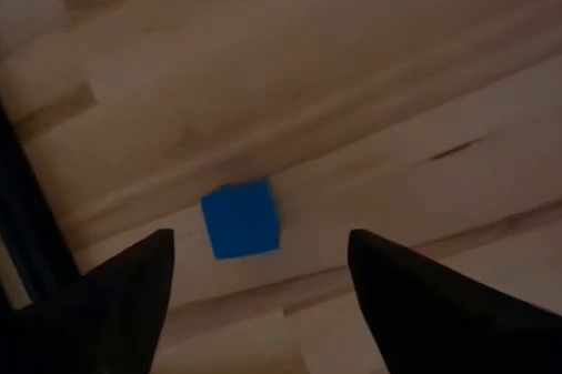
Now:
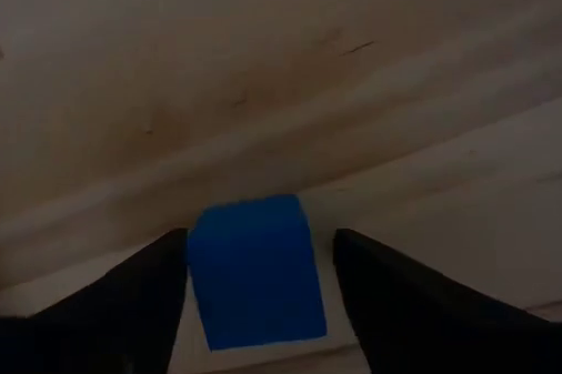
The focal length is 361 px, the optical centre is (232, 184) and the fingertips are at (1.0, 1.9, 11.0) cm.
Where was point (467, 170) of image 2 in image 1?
[371, 159]
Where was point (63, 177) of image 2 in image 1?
[131, 172]
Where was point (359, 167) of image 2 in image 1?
[306, 158]
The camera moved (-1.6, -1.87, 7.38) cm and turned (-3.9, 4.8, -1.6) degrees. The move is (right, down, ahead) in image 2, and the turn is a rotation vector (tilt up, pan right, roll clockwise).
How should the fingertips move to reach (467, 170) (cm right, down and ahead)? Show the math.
In image 1: (371, 159)
Lens distortion: small
Corrected for the turn = (371, 159) rotated by (3.9, -4.8, 1.6) degrees = (339, 139)
Disparity in x = 339 − 467 = -128 px
Pixels from centre = 339 − 232 = 107 px
Depth = (focal length × move right − pixels from centre × move ahead) ÷ disparity = (361 × (-1.6) − 107 × 7.38) ÷ (-128) = (-577.6 − 789.66) ÷ (-128) = -1367.26 ÷ (-128) = 10.7 cm
Right of the camera = (x − centre x) × depth ÷ focal length = (467 − 232) × 10.7 ÷ 361 = 7.0 cm
Down from the camera = (y − centre y) × depth ÷ focal length = (170 − 184) × 10.7 ÷ 361 = -0.4 cm
From the fingertips = (right, down, depth) − fingertips = (7.0, -0.4, 10.7) − (1.0, 1.9, 11.0) = (6.0, -2.3, -0.3) cm
Between the fingers? no
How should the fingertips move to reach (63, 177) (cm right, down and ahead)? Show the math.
In image 1: (131, 172)
Lens distortion: small
Corrected for the turn = (131, 172) rotated by (3.9, -4.8, 1.6) degrees = (98, 143)
Disparity in x = 98 − 63 = 35 px
Pixels from centre = 98 − 232 = -134 px
Depth = (focal length × move right − pixels from centre × move ahead) ÷ disparity = (361 × (-1.6) − (-134) × 7.38) ÷ 35 = (-577.6 − (-988.92)) ÷ 35 = 411.32 ÷ 35 = 11.8 cm
Right of the camera = (x − centre x) × depth ÷ focal length = (63 − 232) × 11.8 ÷ 361 = -5.5 cm
Down from the camera = (y − centre y) × depth ÷ focal length = (177 − 184) × 11.8 ÷ 361 = -0.2 cm
From the fingertips = (right, down, depth) − fingertips = (-5.5, -0.2, 11.8) − (1.0, 1.9, 11.0) = (-6.5, -2.1, 0.8) cm
Between the fingers? no
